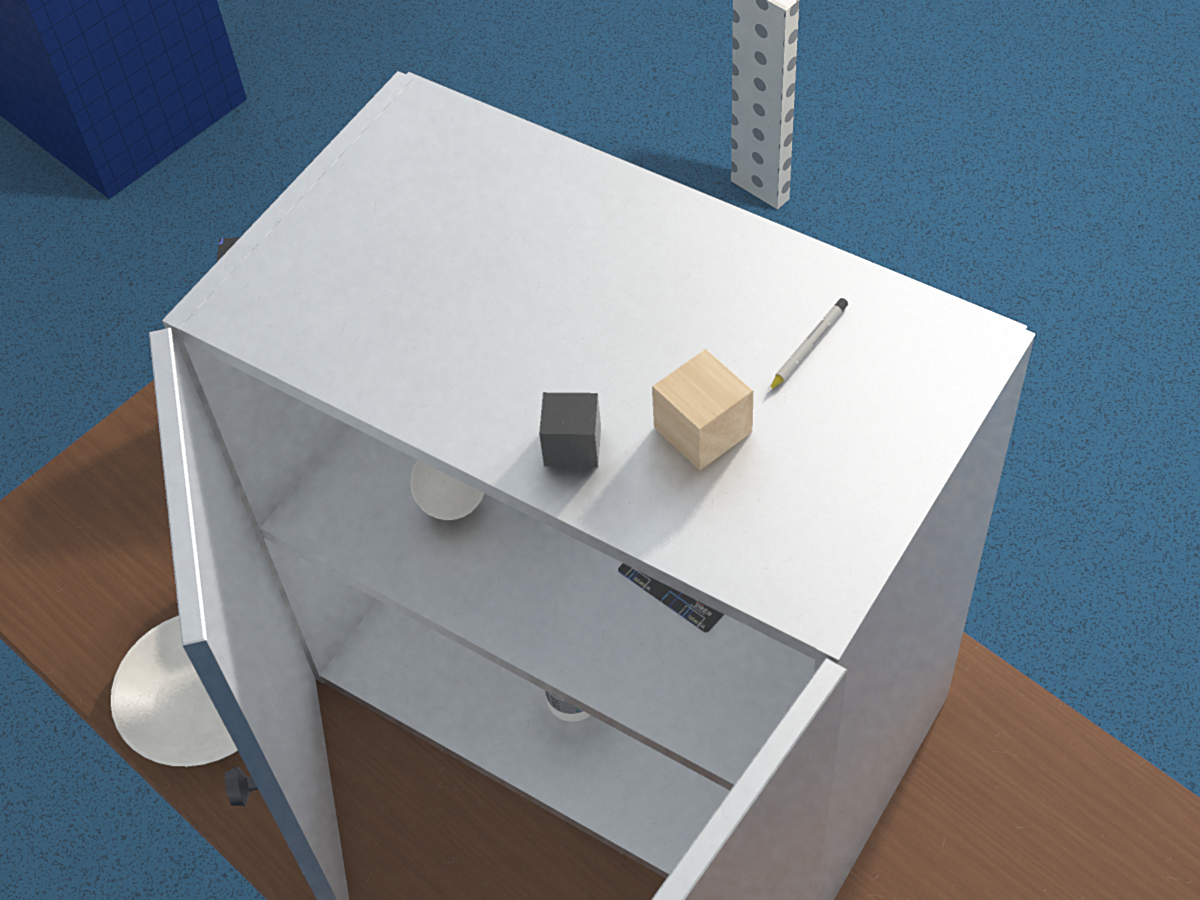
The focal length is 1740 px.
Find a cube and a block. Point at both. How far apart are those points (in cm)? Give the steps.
Cube: pixel (702, 409), depth ≈ 101.9 cm
Block: pixel (570, 429), depth ≈ 102.6 cm
Offset in the image plane ≈ 7.8 cm
Depth offset = 102.6 − 101.9 = 0.7 cm
Straight-line distance = √(offset in the image plane² + depth offset²) = √(7.8² + 0.7²) = 7.8 cm
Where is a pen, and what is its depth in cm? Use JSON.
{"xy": [809, 342], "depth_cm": 108.8}
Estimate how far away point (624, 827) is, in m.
1.44
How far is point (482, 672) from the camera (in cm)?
152.6
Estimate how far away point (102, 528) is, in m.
1.65
